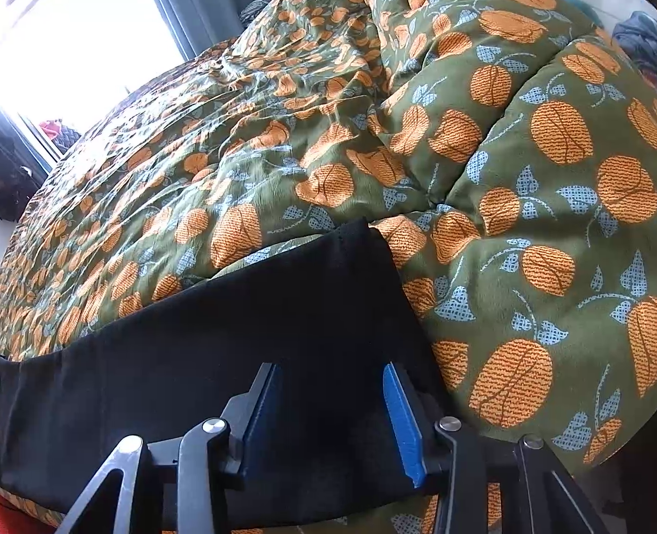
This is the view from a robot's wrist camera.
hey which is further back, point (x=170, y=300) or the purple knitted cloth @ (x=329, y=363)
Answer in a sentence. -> I can't answer that: there isn't a purple knitted cloth in the photo.
Straight-line distance, point (x=255, y=176) to point (x=310, y=392)? Tell me briefly. -> Looks like 0.191 meters.
So is point (x=350, y=290) further from the camera than 0.2 meters, would you say? -> No.
Give the pixel coordinates of a quilt. -> (x=537, y=208)
